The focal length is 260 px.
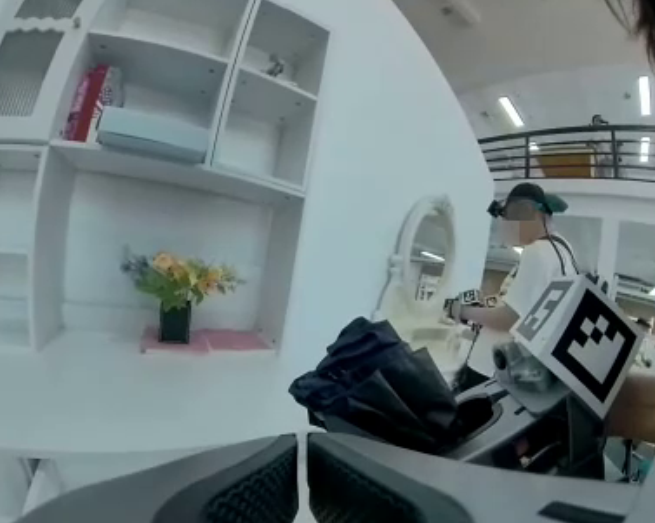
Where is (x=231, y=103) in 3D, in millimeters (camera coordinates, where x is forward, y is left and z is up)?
(822, 309, 554)

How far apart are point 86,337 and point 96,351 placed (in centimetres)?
11.3

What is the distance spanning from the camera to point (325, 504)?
2.98 inches

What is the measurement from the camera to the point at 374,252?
1.316 metres

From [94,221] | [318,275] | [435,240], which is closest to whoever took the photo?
[94,221]

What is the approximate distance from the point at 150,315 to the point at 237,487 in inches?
34.72

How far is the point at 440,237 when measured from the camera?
65.10 inches

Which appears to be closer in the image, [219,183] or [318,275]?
[219,183]

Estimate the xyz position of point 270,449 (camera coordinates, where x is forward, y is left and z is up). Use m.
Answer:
(0.077, 0.020, -0.067)

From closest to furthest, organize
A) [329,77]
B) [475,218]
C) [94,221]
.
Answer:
[94,221] → [329,77] → [475,218]

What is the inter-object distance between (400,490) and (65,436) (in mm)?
469

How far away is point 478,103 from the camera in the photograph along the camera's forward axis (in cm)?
494.6

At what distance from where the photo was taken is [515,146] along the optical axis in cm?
378.8

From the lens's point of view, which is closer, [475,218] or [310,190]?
[310,190]

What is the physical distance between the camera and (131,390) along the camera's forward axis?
0.390m

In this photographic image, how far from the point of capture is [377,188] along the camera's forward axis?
4.246ft

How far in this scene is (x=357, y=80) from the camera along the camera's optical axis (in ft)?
3.853

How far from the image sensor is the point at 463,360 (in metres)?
1.166

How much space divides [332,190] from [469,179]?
4.199 ft

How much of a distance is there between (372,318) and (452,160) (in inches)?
47.02

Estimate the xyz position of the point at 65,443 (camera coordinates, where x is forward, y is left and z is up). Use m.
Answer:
(0.203, 0.371, -0.244)

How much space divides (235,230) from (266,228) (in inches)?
4.72

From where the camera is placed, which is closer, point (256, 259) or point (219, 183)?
point (219, 183)
